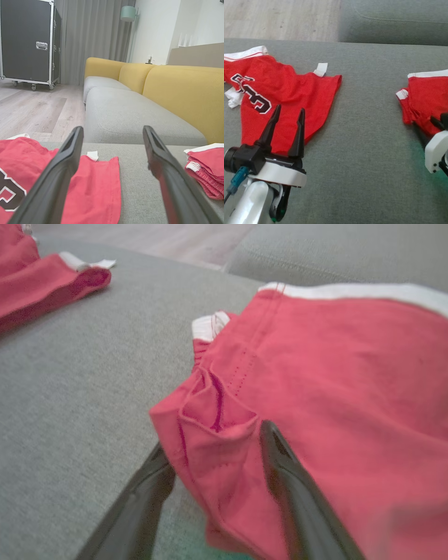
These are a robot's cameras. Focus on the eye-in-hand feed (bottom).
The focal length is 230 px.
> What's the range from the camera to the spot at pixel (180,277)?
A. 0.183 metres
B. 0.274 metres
B.
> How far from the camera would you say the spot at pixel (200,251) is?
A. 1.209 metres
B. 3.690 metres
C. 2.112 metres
A.
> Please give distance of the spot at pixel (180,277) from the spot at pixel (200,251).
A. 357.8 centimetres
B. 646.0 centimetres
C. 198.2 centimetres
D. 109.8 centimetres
D.
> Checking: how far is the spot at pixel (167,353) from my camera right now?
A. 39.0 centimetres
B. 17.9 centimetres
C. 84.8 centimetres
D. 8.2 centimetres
B.
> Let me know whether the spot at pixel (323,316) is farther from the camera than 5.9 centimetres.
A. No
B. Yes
B.
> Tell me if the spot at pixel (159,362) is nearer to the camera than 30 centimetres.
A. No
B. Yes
B.
